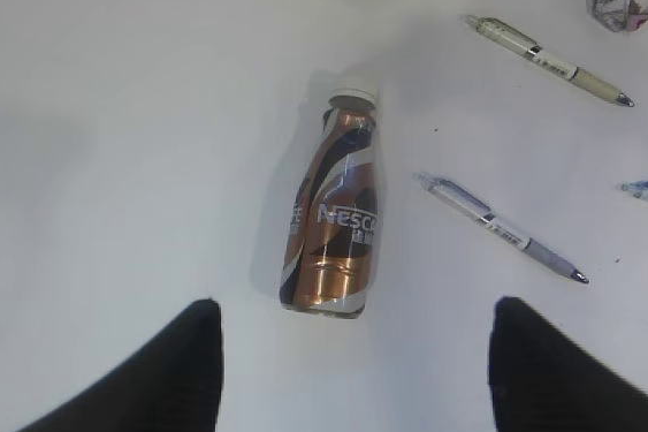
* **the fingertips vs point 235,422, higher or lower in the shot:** Higher.
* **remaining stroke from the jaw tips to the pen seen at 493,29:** 35.4cm.
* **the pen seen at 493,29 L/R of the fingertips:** Right.
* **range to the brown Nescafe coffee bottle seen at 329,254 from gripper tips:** 23.3cm.
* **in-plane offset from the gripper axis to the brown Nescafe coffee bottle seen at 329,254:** Left by 1.5cm; down by 9.2cm.
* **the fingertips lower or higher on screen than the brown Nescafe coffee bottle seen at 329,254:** Lower.
